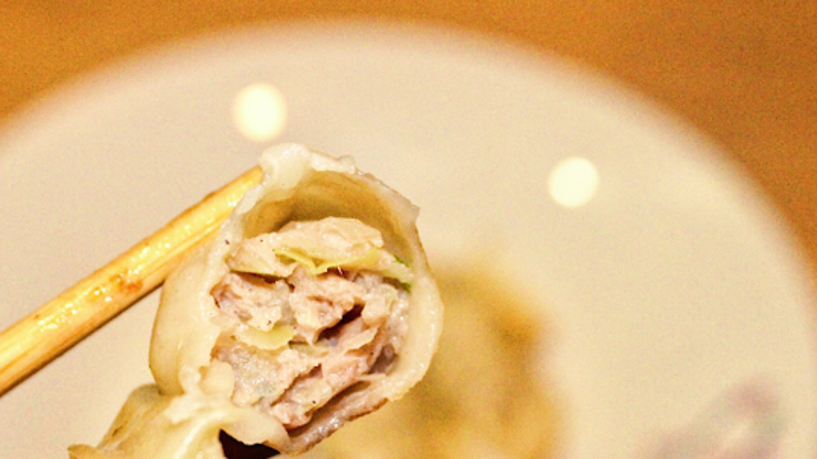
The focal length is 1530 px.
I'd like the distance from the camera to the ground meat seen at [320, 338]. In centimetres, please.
16.5 centimetres
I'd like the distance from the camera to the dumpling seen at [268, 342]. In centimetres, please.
16.1 centimetres
